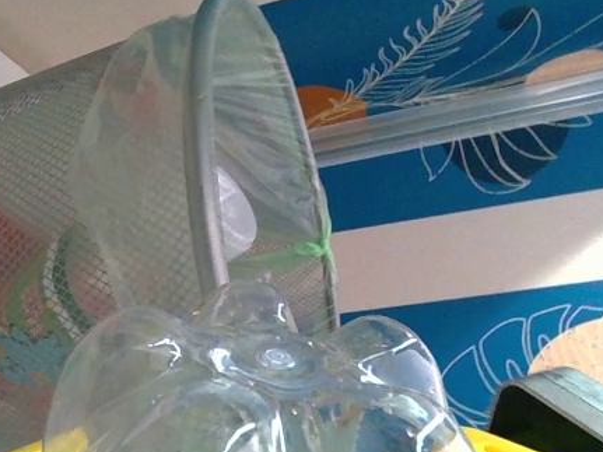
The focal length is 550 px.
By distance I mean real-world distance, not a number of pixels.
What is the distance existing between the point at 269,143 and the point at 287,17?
0.731ft

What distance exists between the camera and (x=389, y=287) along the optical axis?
71.8 centimetres

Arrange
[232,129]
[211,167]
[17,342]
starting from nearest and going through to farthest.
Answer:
[211,167] < [17,342] < [232,129]

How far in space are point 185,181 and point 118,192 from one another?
0.03m

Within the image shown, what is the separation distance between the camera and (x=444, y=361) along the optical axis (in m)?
0.68

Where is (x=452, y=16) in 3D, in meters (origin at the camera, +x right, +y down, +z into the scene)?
(0.151, -0.211, 0.581)

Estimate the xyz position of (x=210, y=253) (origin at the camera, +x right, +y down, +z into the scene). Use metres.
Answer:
(-0.028, 0.009, 0.165)

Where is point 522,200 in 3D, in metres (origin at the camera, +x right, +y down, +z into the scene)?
(0.273, -0.030, 0.710)

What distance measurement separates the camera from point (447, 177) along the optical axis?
741 mm

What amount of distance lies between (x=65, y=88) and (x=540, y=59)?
596 mm

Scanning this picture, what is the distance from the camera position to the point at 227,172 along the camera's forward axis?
376mm

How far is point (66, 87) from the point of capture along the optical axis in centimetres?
22.7

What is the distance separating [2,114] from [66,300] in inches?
4.08

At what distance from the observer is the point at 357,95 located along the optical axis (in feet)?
2.29

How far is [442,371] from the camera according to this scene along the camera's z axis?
2.211 ft

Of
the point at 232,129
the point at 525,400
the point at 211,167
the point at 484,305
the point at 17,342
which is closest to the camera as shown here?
the point at 525,400

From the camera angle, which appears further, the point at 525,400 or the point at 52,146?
the point at 52,146

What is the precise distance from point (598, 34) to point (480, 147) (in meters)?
0.17

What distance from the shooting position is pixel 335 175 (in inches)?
30.63

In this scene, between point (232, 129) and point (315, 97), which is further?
point (315, 97)

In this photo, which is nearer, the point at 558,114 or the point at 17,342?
the point at 17,342

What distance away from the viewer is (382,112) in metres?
0.75

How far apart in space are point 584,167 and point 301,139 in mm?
464
